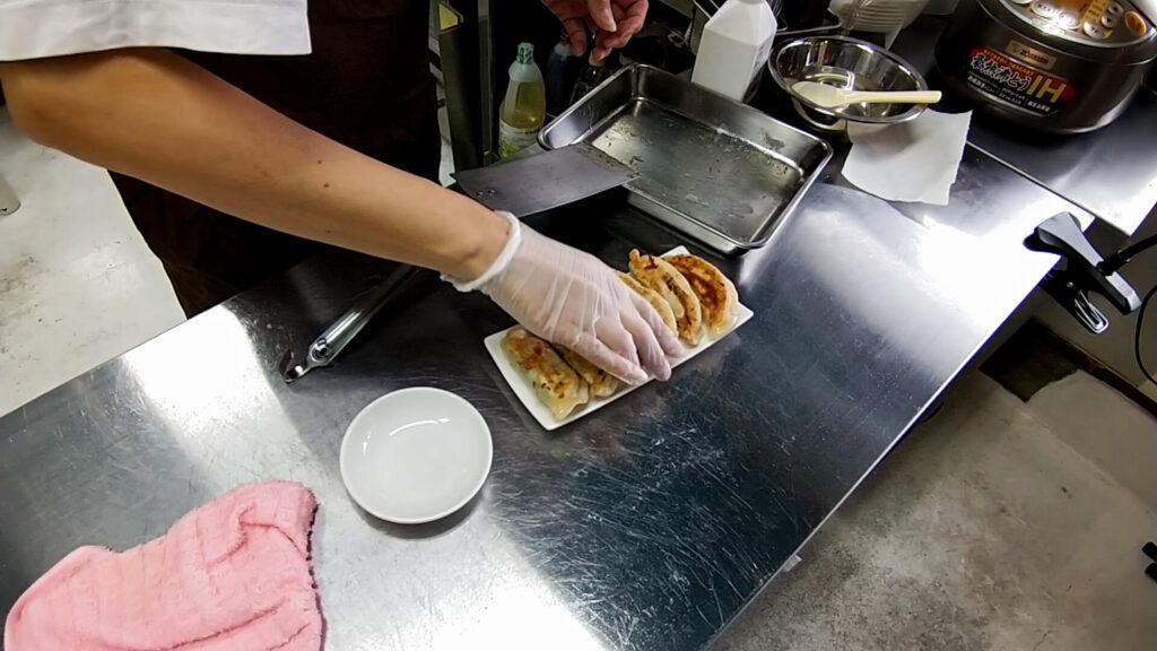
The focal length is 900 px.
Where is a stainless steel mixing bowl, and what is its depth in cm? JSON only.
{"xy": [846, 75], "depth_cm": 93.9}
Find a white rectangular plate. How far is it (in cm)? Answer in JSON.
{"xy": [593, 402], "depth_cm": 65.2}
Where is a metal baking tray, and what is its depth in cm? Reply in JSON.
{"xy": [695, 155], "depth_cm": 84.4}
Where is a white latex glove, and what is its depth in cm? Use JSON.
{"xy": [576, 305], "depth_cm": 63.0}
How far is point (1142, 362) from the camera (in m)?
1.170
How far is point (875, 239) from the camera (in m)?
0.802
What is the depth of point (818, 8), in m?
0.992
